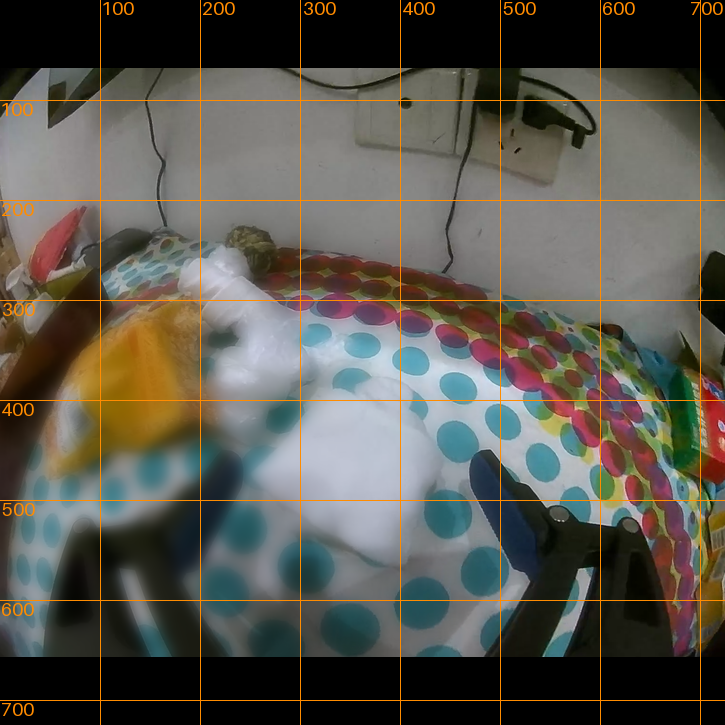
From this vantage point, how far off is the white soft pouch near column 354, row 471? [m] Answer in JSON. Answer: {"value_m": 0.092}
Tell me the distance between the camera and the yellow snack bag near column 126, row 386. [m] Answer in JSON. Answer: {"value_m": 0.118}
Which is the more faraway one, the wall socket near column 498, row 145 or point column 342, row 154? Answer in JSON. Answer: {"value": "point column 342, row 154"}
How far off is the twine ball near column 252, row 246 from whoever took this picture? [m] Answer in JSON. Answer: {"value_m": 0.218}
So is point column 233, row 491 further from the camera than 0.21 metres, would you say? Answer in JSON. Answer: {"value": false}
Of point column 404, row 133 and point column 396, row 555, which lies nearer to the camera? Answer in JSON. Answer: {"value": "point column 396, row 555"}
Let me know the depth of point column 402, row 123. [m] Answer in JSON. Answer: {"value_m": 0.179}
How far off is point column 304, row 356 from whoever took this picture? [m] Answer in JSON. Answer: {"value_m": 0.154}
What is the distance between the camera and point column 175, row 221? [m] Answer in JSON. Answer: {"value_m": 0.326}
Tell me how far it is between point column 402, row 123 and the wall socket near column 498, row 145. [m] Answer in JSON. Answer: {"value_m": 0.079}
